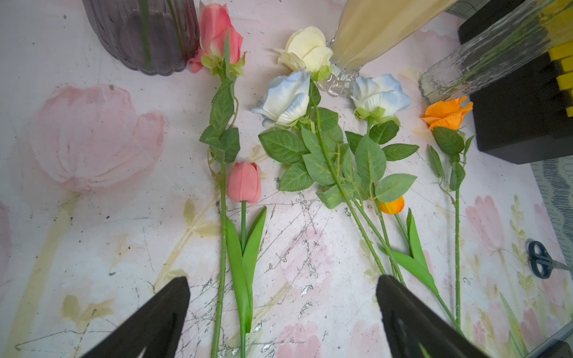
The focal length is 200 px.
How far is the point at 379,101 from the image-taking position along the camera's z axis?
294mm

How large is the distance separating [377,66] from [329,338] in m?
0.423

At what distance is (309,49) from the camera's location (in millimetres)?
262

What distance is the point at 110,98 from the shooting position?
0.704ft

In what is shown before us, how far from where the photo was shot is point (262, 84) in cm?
28.5

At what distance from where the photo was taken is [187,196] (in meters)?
0.221

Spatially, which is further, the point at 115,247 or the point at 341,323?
the point at 341,323

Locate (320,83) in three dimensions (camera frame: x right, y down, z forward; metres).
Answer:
(0.059, -0.133, 0.315)

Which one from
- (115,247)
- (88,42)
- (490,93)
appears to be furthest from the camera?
(490,93)

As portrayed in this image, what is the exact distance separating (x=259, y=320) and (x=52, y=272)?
0.192 m

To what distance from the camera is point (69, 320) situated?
0.169m

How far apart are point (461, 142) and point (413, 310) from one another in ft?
1.337

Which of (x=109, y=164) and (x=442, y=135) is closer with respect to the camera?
(x=109, y=164)

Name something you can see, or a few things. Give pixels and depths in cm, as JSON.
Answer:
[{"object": "pink tulip", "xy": [245, 183], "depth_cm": 21.2}]

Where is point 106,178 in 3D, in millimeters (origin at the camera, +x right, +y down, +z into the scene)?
(-174, 4, 199)

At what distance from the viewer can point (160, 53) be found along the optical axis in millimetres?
208

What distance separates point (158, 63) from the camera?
0.217m

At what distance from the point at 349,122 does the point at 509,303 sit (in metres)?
0.425
